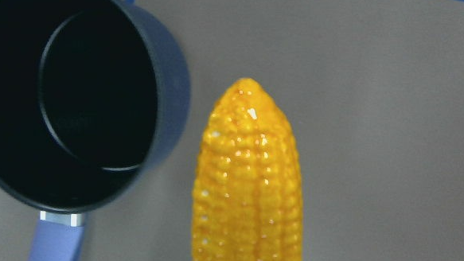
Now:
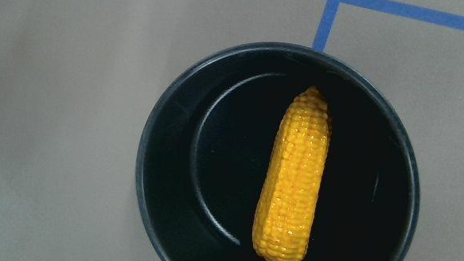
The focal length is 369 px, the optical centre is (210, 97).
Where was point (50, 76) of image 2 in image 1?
out of view
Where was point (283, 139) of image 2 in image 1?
moved
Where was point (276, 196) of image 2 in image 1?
moved
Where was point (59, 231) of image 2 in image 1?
out of view
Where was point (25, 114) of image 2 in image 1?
out of view
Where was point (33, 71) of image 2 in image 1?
out of view
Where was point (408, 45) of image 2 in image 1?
out of view
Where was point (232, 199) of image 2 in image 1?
[73, 121]
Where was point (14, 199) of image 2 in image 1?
out of view
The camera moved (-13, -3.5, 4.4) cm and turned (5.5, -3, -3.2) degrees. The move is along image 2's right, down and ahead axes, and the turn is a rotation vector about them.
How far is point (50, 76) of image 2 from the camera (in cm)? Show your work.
Same point in image 1: out of view, so can't triangulate
Depth: about 37.7 cm
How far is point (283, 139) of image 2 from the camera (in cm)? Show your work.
Same point in image 1: it moved, so can't triangulate
Depth: about 26.2 cm
